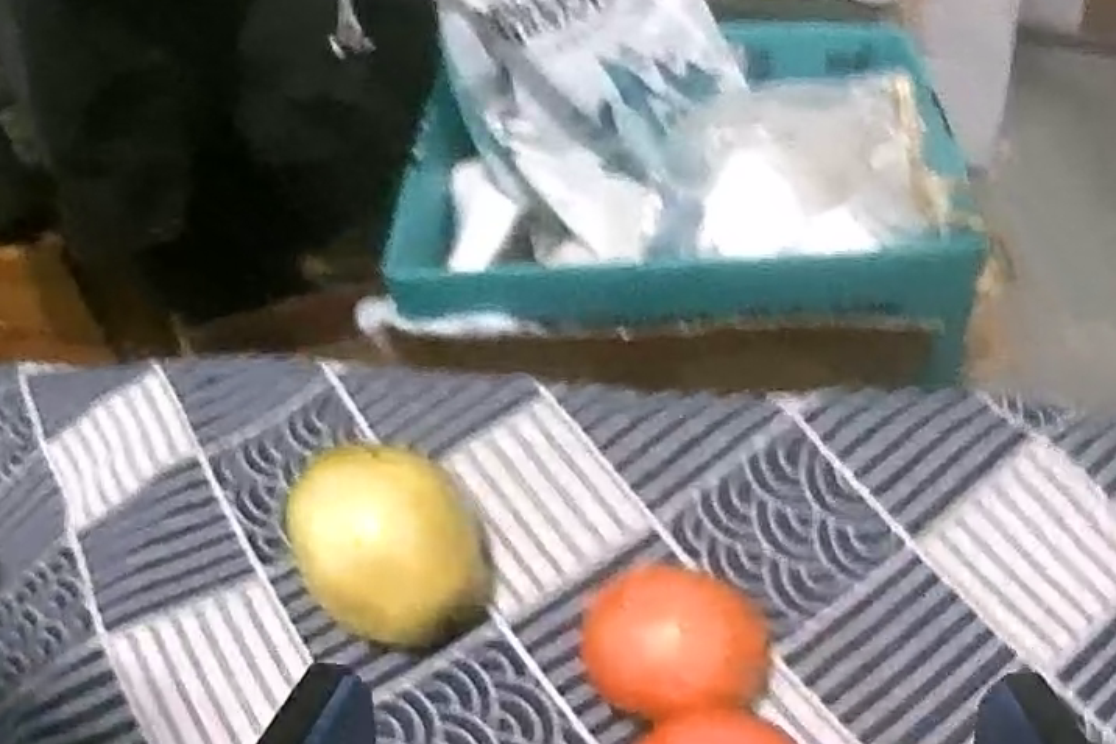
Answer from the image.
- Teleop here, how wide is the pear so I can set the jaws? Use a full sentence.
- Edge to edge, the pear spans 7.1 cm.
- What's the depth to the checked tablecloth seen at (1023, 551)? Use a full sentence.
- The range from the camera to the checked tablecloth is 36.5 cm.
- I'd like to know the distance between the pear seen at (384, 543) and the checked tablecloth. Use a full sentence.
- The vector from the pear to the checked tablecloth has a length of 24.4 cm.
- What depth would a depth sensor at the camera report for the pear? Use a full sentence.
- The z-distance from the camera to the pear is 32.6 cm.
